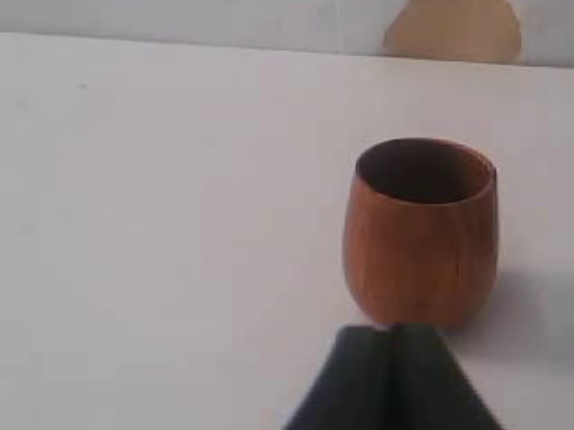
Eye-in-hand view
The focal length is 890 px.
> How far does the surface at column 342, row 306 lie from the point of view of this shot? Give it in millimetres.
434 millimeters
> Need the farther of the wooden cup @ column 421, row 230 and the surface at column 134, row 93 from the camera.
the surface at column 134, row 93
> I want to know how far the surface at column 15, row 414 is from the camera. Give it in millimetres.
380 millimeters
> What's the straight distance from the surface at column 342, row 306 over to the wooden cup @ column 421, row 230? Give it in millimetres.
78 millimeters
> What depth would a depth sensor at the camera report for the surface at column 69, row 129? Give it in millimetres.
600 millimeters
